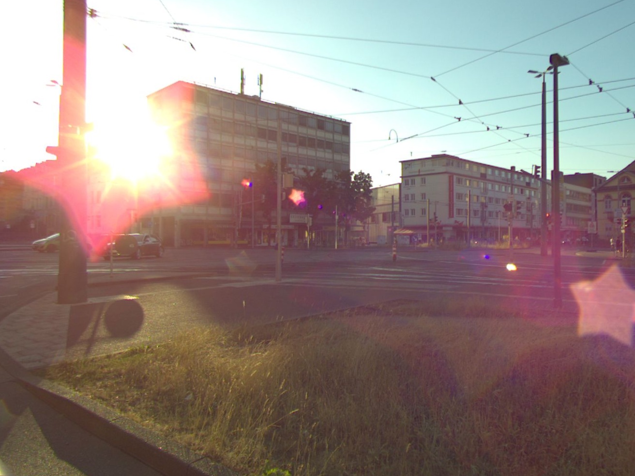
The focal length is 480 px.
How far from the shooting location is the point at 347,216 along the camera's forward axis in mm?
69281

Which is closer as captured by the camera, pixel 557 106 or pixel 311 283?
pixel 557 106

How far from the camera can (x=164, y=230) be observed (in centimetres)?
6619

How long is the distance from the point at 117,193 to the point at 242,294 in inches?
2939

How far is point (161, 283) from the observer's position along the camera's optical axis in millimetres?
13941

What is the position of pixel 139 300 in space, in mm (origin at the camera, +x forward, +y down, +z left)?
(10641, 1266, 3714)

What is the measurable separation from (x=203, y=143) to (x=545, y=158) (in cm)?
4108

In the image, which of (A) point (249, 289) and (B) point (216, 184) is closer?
(A) point (249, 289)

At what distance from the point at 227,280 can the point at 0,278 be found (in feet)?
25.5

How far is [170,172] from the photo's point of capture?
6078cm

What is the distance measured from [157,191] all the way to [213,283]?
53.2 meters

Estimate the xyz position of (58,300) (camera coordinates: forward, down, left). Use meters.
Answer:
(9.97, 1.16, 4.99)

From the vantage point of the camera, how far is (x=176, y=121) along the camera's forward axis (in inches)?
2351

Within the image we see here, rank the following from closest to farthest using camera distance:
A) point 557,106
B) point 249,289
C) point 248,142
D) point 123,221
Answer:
point 557,106, point 249,289, point 248,142, point 123,221

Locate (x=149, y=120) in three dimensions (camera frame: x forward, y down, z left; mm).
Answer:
(65326, -15111, 21893)

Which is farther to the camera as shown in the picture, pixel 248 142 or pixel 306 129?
pixel 306 129

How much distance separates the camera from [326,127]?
75.4 m

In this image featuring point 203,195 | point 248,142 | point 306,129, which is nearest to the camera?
point 203,195

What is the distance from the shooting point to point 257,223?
6688cm

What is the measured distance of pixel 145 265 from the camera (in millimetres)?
23758

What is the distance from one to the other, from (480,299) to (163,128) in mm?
58911

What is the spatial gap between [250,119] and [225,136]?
15.4ft

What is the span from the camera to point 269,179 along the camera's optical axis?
203 feet
